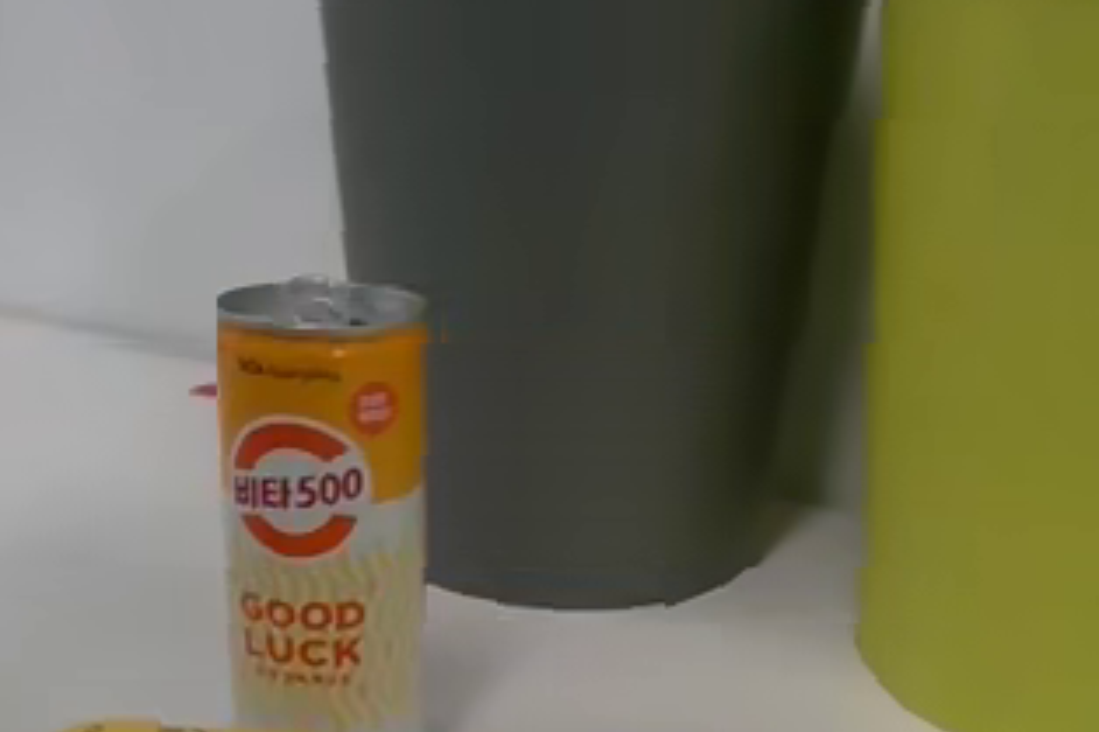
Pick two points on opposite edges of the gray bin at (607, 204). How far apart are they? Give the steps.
True span ≈ 16.2 cm
Opposite edges: (347, 250), (804, 280)
Span in pixels = sqrt((804 - 347)^2 + (280 - 250)^2) = 458 px
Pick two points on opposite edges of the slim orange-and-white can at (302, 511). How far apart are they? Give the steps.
True span ≈ 4.9 cm
Opposite edges: (225, 511), (421, 511)
Span in pixels = 421 - 225 = 196 px
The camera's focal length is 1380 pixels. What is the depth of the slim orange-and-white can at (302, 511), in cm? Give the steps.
Depth = focal length * true span / span in pixels = 1380 * 4.9 / 196 = 34.5 cm
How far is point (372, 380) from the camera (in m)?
0.329
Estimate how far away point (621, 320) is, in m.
0.451
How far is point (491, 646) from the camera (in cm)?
47.0
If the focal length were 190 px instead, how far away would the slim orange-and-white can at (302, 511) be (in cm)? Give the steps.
Depth = focal length * true span / span in pixels = 190 * 4.9 / 196 = 4.8 cm
